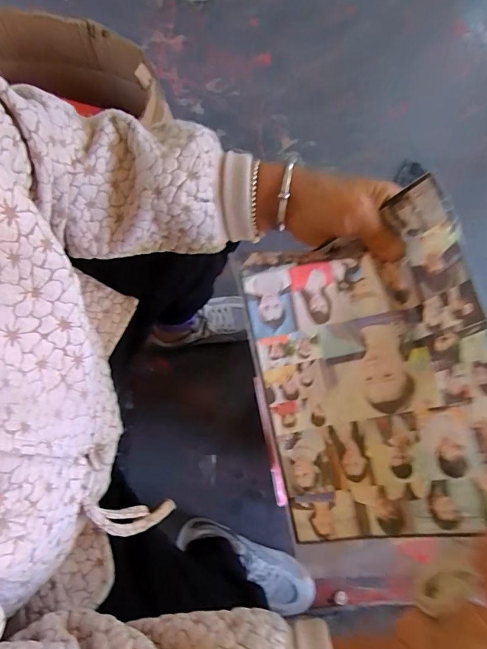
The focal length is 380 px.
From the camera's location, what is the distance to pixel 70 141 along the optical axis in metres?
0.29

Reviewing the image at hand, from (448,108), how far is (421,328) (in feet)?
3.55

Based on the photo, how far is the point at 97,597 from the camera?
299mm

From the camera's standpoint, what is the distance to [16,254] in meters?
0.21

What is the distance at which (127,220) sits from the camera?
31.4 cm

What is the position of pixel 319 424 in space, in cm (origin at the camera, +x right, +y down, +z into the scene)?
(6.1, 8.1, 29.8)

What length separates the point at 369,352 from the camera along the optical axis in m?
0.29

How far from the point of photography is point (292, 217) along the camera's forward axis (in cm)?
31.6

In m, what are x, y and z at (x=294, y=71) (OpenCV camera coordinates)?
(0.144, -0.712, 1.095)

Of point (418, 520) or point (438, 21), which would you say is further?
point (438, 21)

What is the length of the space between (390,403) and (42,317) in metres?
0.25

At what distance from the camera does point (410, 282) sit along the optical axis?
0.30 meters

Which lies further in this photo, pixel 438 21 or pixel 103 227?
pixel 438 21

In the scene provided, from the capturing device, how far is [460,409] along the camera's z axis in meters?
0.27

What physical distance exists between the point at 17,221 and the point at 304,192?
20.2cm

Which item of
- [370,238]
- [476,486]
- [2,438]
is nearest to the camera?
[2,438]

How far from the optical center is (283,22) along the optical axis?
1.04m

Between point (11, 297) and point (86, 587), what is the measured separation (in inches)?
9.60

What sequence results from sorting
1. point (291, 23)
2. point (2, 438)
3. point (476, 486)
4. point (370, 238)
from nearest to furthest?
point (2, 438) < point (476, 486) < point (370, 238) < point (291, 23)

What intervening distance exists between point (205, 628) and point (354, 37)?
130.8 cm

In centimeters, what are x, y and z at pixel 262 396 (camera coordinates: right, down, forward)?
(2.6, 10.0, 51.4)

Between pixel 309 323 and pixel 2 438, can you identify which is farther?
pixel 309 323

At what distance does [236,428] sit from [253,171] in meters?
0.52
